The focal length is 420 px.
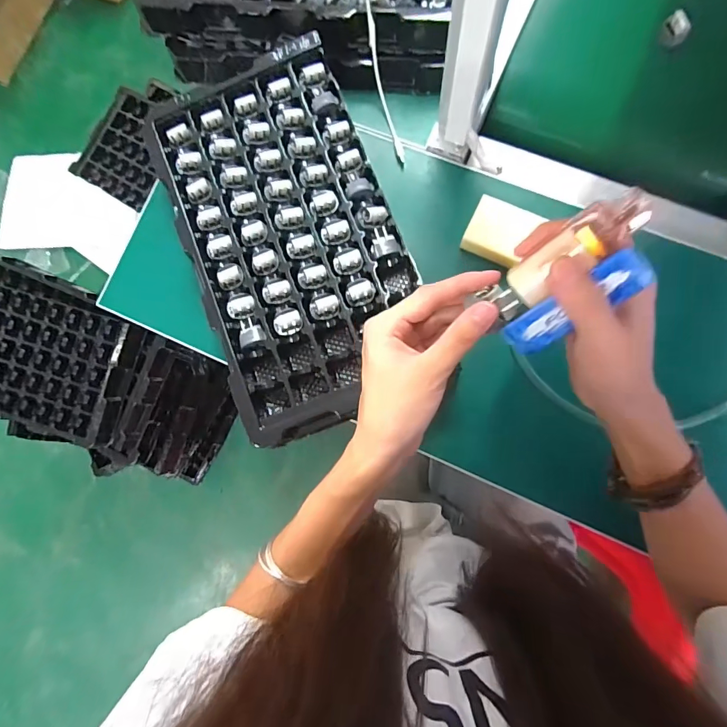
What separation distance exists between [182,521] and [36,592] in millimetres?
446

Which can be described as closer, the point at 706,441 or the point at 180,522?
the point at 706,441

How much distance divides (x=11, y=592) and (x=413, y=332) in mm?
1513

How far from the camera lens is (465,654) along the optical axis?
287 mm

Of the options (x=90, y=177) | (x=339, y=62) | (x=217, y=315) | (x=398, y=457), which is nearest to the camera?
(x=398, y=457)

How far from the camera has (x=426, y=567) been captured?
1.461 ft

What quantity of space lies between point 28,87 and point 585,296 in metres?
1.953

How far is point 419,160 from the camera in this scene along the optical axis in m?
0.463

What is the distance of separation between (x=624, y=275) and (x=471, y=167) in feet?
1.007

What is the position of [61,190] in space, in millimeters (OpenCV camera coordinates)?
(-1007, -575, 1409)

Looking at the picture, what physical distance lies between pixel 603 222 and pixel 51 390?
2.553 feet

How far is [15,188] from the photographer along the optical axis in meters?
1.346

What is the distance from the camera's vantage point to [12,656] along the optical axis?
1.167m

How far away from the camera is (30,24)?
4.531 ft

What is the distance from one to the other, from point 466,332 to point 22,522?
1524 mm

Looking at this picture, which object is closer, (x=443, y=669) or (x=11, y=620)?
(x=443, y=669)

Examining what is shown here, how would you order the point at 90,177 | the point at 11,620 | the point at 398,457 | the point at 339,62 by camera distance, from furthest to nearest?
the point at 11,620 > the point at 90,177 > the point at 339,62 > the point at 398,457

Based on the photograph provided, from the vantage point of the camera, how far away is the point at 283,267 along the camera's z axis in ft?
1.338

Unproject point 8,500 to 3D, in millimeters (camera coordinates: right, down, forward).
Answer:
(-1035, 399, 1233)

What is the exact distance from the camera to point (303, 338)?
405 mm

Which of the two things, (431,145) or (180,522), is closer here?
(431,145)

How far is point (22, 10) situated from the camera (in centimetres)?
133.7

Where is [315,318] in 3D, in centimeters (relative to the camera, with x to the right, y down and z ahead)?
(-4.5, -4.3, 40.3)
